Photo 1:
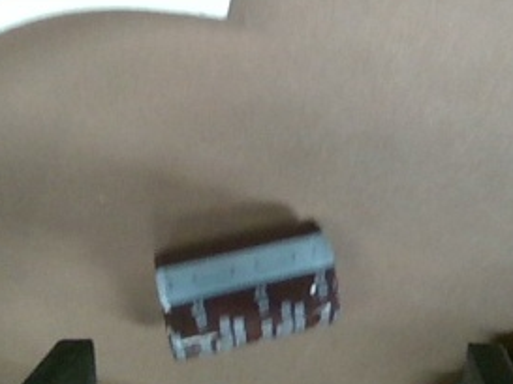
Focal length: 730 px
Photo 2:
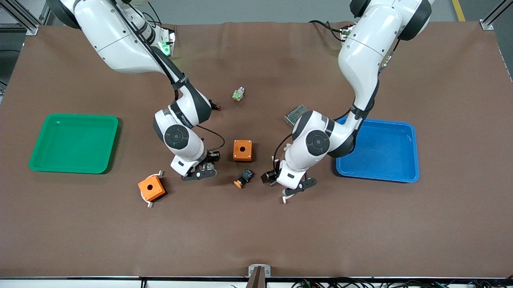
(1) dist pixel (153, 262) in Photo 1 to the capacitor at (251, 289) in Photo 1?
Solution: Approx. 3.4 centimeters.
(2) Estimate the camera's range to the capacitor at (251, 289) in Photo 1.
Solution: Approx. 19.0 centimeters.
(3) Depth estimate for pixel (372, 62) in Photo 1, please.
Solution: Approx. 20.2 centimeters.
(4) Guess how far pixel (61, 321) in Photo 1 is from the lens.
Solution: Approx. 21.0 centimeters.
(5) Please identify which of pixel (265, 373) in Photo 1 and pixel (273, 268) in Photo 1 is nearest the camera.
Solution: Pixel (273, 268) in Photo 1.
